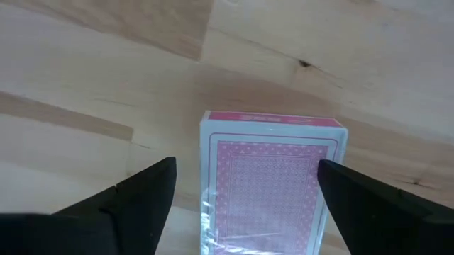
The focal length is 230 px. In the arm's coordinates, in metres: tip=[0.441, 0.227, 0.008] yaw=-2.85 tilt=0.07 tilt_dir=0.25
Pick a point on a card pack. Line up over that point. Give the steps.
Card pack: at (271, 185)
Where the gripper would land: (249, 167)
Gap right in the picture: about 0.011 m
Gap up in the picture: about -0.008 m
Picture right, in the arm's axes = (cos(yaw), sin(yaw)) = (cos(-2.85), sin(-2.85)) = (-0.958, -0.287)
Picture up, in the arm's axes = (-sin(yaw), cos(yaw)) = (0.287, -0.958)
Move = gap right * picture right + gap up * picture up = 0.011 * (-0.958, -0.287) + (-0.008) * (0.287, -0.958) = (-0.013, 0.005) m
Target = tip + move = (0.441, 0.227) + (-0.013, 0.005) = (0.428, 0.232) m
Distance to move = sqrt((-0.013)^2 + 0.005^2) = 0.014 m
Lined up before the move (within 0.02 m)? 0.014 < 0.02, so yes
